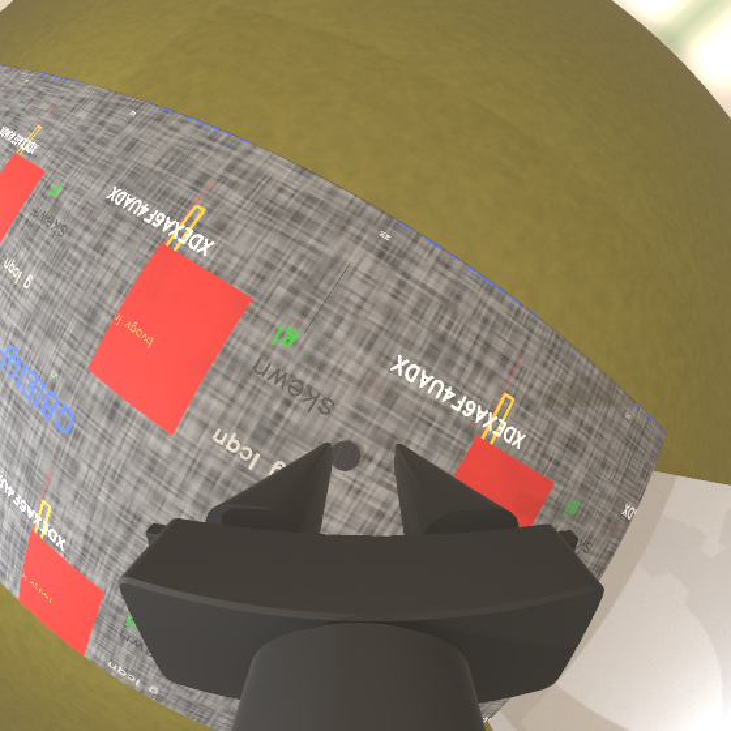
camera to the coin at [345, 456] distance pls
Use m. A rough figure will do. Answer in a sentence.
Looking through the camera, the coin at [345, 456] is about 0.25 metres away.
Tell me how far into the scene point [486, 12] sits, measured from the camera. Use m. A rough figure will do. Tell me briefly.
The image puts point [486, 12] at a depth of 1.17 metres.
does point [272, 216] sit further than 0.1 metres away from the lens
True or false?
True
I'm checking: point [437, 240] further than 2 metres from the camera? True or false?
False
Point [210, 497] is how far from the camera? Use m. A rough figure will do. Answer in a sentence.
From where the picture was taken, point [210, 497] is about 0.23 metres away.
Estimate, in the real 3D scene, the distance from point [210, 497] to the coin at [345, 456]. Use m. A rough figure will do. Answer in a sentence.
A string stretched from point [210, 497] to the coin at [345, 456] would measure 0.10 metres.
From where this photo was taken, how far away is point [640, 235]? Use m. A rough figure will do. Tell me briefly.
Looking through the camera, point [640, 235] is about 1.15 metres away.
Point [98, 189] is less than 0.1 metres from camera, true? True or false?
False
